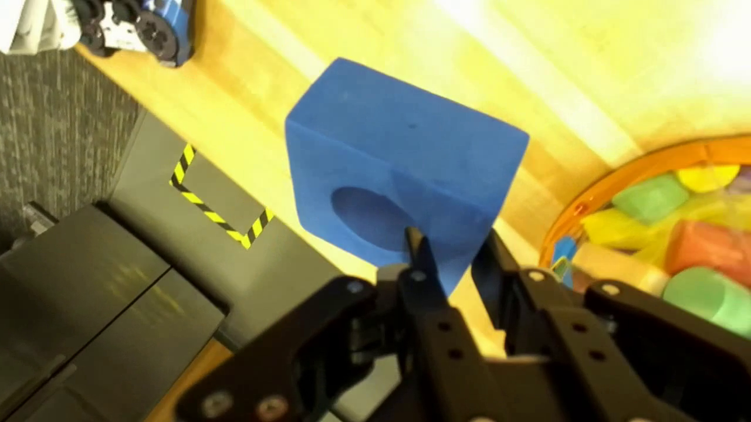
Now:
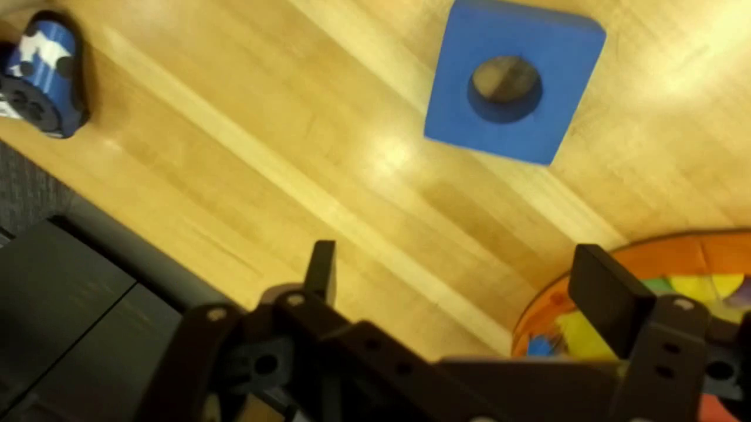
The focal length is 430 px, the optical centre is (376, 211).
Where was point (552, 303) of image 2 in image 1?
[576, 212]
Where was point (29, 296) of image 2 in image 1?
[71, 275]
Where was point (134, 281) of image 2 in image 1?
[167, 267]
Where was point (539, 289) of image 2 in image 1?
[565, 203]
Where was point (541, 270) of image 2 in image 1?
[568, 184]
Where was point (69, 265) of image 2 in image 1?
[108, 249]
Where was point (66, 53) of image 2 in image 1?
out of view
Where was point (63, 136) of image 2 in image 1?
[176, 65]
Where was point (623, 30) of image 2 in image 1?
out of view
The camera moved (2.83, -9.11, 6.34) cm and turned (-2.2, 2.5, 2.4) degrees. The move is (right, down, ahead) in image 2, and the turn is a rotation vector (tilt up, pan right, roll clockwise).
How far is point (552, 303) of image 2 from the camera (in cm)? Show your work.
In image 1: (576, 212)
Lens distortion: small
Corrected for the turn = (576, 212) rotated by (2.2, -2.5, -2.4) degrees = (553, 188)
Disparity in y = 188 - 303 = -115 px
Pixels from centre = 188 - 211 = -23 px
Depth = (focal length · move down - pixels from centre · move ahead) / disparity = (430 · (-9.11) - (-23) · 6.34) / (-115) = (-3917.3 - (-145.82)) / (-115) = -3771.48 / (-115) = 32.8 cm
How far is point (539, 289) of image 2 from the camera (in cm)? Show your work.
In image 1: (565, 203)
Lens distortion: small
Corrected for the turn = (565, 203) rotated by (2.2, -2.5, -2.4) degrees = (543, 179)
Disparity in y = 179 - 289 = -110 px
Pixels from centre = 179 - 211 = -32 px
Depth = (focal length · move down - pixels from centre · move ahead) / disparity = (430 · (-9.11) - (-32) · 6.34) / (-110) = (-3917.3 - (-202.88)) / (-110) = -3714.42 / (-110) = 33.8 cm
